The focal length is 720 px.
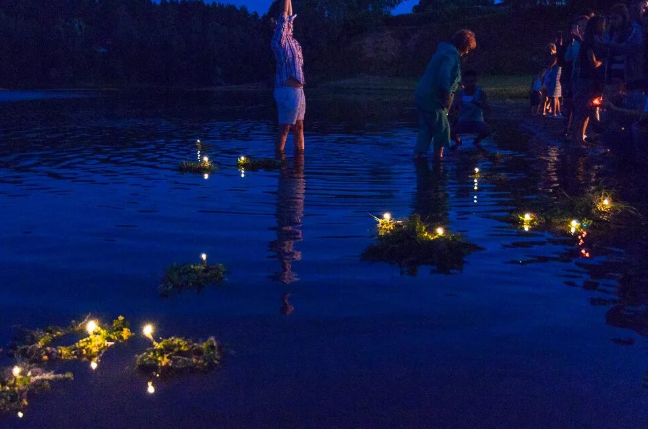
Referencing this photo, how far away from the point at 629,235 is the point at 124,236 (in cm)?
468

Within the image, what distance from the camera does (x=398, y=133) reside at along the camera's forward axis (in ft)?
54.4

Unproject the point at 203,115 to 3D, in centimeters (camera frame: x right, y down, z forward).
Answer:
(-425, -352, 2539)

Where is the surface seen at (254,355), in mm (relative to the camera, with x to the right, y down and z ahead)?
(-384, 781, 3960)

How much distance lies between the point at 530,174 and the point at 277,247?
17.3ft

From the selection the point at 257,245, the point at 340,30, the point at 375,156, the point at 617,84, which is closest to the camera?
the point at 257,245

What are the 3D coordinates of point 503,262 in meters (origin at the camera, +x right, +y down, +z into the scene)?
(1.44, 0.38, 5.81)

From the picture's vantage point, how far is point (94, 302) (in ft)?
16.0

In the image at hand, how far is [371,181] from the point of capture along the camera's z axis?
983 centimetres

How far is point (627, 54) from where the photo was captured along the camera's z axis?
12.2m

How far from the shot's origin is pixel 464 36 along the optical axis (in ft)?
35.0

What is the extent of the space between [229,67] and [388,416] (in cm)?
7746

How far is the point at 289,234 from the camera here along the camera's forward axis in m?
6.79

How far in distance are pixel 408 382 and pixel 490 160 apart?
8.69 metres

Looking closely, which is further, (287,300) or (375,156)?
(375,156)

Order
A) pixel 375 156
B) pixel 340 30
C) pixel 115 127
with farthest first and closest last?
pixel 340 30 > pixel 115 127 > pixel 375 156

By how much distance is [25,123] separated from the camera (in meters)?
21.1

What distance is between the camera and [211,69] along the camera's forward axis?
79.7m

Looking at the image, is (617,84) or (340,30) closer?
(617,84)

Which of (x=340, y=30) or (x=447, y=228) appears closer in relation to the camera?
(x=447, y=228)

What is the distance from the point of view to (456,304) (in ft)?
15.8

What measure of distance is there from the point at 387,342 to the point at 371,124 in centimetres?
1564

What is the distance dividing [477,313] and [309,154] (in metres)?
8.58
